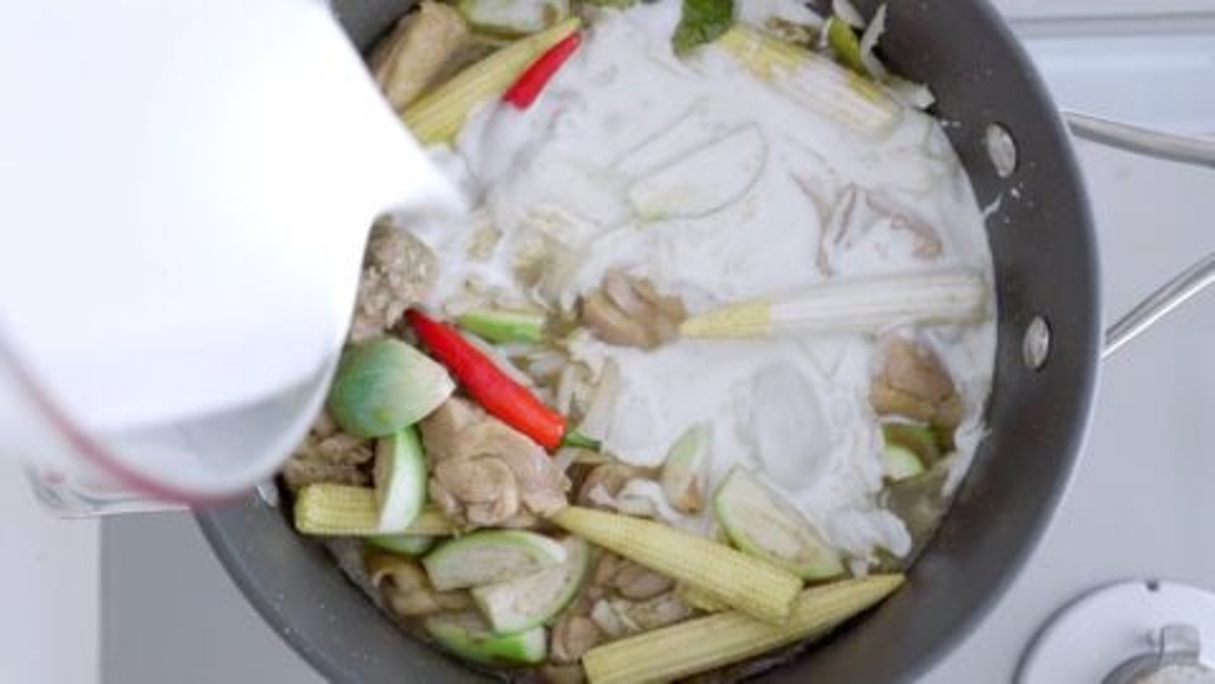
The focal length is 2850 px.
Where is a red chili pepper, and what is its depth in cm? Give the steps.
Location: (489, 383)
Edges: (406, 312), (580, 444)
Apparent size = √((580 − 406)² + (444 − 312)²) = 218 px
Actual size ≈ 6.9 cm
Depth = focal length × actual size ÷ apparent size = 2850 × 6.9 ÷ 218 = 90.2 cm
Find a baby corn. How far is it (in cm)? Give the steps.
Location: (689, 561)
Edges: (558, 513), (793, 599)
Apparent size = √((793 − 558)² + (599 − 513)²) = 250 px
Actual size ≈ 7.8 cm
Depth = focal length × actual size ÷ apparent size = 2850 × 7.8 ÷ 250 = 88.9 cm
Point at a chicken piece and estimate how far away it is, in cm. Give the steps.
Location: (489, 469)
Edges: (423, 424), (555, 510)
Apparent size = √((555 − 423)² + (510 − 424)²) = 158 px
Actual size ≈ 4.8 cm
Depth = focal length × actual size ÷ apparent size = 2850 × 4.8 ÷ 158 = 86.6 cm
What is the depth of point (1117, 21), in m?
0.982
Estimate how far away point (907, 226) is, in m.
0.921
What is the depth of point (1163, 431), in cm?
96.1
